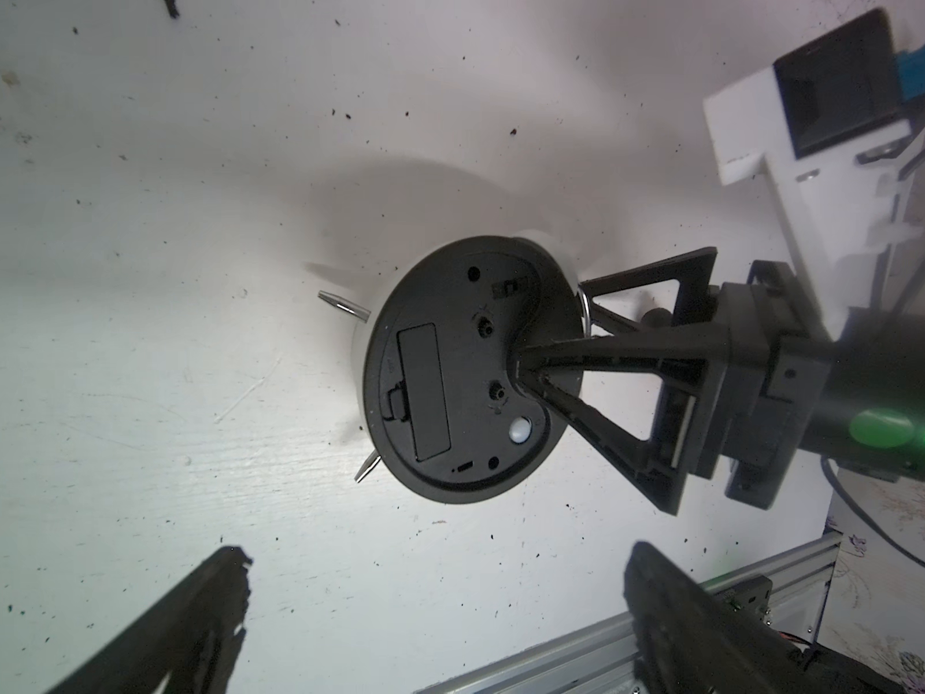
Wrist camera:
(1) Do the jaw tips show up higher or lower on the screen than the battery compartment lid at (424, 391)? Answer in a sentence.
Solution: The jaw tips are lower in the photo.
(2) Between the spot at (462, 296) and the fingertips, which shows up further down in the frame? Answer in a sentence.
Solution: The fingertips are further down in the frame.
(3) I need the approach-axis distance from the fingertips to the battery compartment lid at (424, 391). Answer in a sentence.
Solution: To be level with the battery compartment lid at (424, 391), the gripper must still advance 7.8 cm.
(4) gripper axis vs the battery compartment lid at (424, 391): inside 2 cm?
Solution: yes
